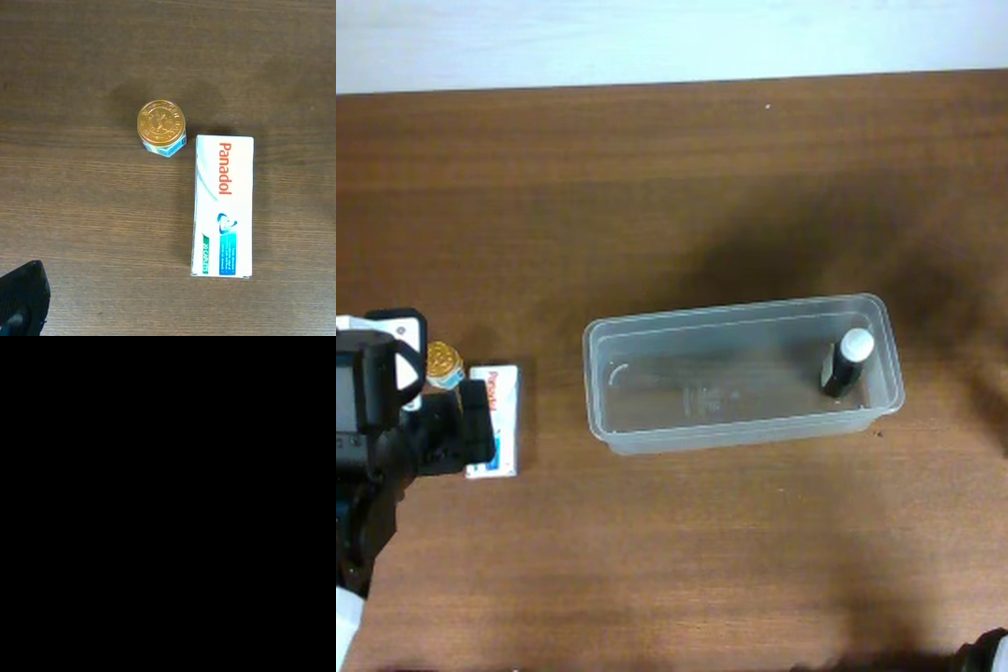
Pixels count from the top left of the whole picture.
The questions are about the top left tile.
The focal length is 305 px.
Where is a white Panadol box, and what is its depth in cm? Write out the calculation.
Position in the image: (222, 205)
Edge pixels: (222, 276), (223, 135)
Apparent size = √((223 − 222)² + (276 − 135)²) = 141 px
True size ≈ 12.0 cm
Depth = focal length × true size ÷ apparent size = 305 × 12.0 ÷ 141 = 26.0 cm
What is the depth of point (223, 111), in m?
0.306
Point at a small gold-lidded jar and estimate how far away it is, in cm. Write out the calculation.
Position in the image: (161, 128)
Edge pixels: (137, 128), (185, 128)
Apparent size = 185 − 137 = 48 px
True size ≈ 3.9 cm
Depth = focal length × true size ÷ apparent size = 305 × 3.9 ÷ 48 = 24.8 cm
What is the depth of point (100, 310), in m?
0.269
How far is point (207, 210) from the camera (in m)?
0.257
